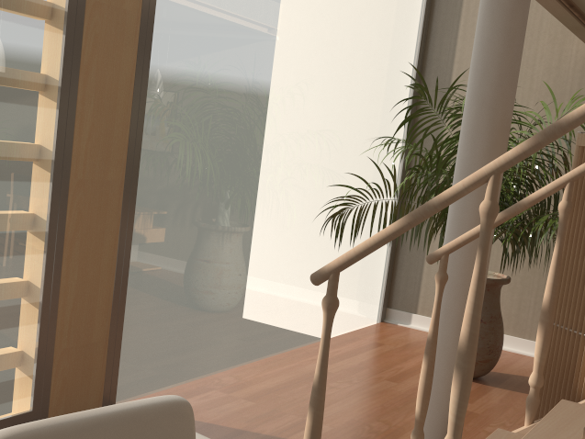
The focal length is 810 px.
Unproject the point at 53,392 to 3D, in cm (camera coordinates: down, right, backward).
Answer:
(81, -112, -381)

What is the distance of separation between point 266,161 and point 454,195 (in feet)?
10.0

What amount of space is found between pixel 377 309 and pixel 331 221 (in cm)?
164

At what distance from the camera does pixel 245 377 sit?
4.98 m

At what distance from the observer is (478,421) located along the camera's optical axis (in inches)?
184

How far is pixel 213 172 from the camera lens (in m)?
4.65

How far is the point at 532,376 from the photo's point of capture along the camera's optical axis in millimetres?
2959

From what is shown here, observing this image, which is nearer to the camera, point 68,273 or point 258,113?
point 68,273

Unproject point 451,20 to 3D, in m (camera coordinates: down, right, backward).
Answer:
(-1.66, 1.33, -6.83)

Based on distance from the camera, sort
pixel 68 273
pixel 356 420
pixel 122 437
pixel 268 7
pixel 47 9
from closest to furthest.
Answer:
1. pixel 122 437
2. pixel 47 9
3. pixel 68 273
4. pixel 356 420
5. pixel 268 7

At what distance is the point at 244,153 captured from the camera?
16.1 feet

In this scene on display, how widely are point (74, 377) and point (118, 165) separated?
1044 mm

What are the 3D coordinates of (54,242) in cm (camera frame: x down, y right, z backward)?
(11, -107, -368)

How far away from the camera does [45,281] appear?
3666 millimetres

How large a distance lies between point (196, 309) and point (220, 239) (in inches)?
17.2

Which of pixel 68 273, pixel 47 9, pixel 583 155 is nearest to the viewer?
pixel 583 155

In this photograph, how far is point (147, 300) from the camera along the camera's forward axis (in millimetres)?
4325

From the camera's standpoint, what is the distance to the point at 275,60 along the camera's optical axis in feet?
16.5

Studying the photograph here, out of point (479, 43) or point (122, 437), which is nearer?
point (122, 437)

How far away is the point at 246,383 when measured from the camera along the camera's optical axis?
4.85 m

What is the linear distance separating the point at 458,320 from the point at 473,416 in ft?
5.30

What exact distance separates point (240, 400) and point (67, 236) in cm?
142

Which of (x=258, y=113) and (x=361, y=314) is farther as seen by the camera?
(x=361, y=314)
